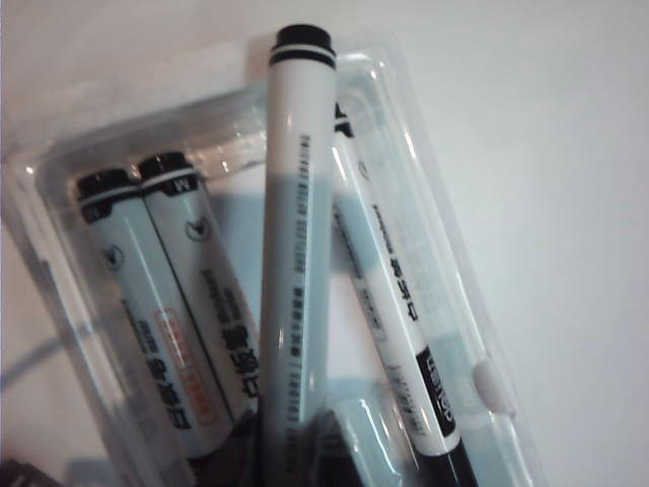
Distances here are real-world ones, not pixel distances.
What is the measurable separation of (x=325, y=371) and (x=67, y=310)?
0.070 m

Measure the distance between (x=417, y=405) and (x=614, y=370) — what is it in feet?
0.312

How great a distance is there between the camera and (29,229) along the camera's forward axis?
11.3 cm

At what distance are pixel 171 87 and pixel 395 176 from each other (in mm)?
71

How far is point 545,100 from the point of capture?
0.573 feet

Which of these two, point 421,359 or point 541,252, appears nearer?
point 421,359

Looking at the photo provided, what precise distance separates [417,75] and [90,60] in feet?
0.340

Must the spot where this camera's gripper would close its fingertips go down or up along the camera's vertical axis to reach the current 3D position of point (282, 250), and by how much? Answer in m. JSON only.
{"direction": "up", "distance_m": 0.036}

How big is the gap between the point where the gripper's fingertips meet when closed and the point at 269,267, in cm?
3.2

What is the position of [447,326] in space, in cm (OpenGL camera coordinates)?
(3.7, -2.6, -14.5)

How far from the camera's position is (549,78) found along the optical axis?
175 millimetres

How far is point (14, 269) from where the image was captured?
0.427 feet

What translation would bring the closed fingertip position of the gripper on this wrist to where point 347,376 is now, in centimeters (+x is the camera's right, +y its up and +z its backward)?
(1.5, -0.8, -5.7)

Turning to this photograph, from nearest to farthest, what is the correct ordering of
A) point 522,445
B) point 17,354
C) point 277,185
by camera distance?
point 277,185 → point 17,354 → point 522,445

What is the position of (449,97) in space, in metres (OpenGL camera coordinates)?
(0.042, 0.051, -0.164)

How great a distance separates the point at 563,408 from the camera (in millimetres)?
178

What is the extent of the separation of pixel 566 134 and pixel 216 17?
0.436ft

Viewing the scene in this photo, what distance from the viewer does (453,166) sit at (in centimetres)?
16.5

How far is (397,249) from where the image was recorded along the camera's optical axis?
0.477ft

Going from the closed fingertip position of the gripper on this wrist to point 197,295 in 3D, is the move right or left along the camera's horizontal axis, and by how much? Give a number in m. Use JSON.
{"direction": "left", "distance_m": 0.028}

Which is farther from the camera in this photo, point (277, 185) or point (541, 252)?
point (541, 252)

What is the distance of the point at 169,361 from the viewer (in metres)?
0.125

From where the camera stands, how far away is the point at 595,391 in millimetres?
182

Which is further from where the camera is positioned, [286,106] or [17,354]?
[17,354]

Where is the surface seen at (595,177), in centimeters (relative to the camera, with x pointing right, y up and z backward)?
(10.4, 2.5, -18.1)

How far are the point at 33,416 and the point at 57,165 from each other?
0.240 feet

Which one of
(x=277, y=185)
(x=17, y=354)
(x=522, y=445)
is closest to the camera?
(x=277, y=185)
